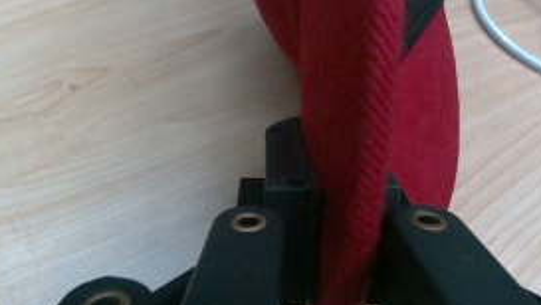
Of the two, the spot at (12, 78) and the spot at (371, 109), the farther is the spot at (12, 78).
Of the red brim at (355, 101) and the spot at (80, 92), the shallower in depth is the red brim at (355, 101).
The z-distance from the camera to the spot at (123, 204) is 7.6 inches.
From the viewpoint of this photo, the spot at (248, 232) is 2.9 inches away.
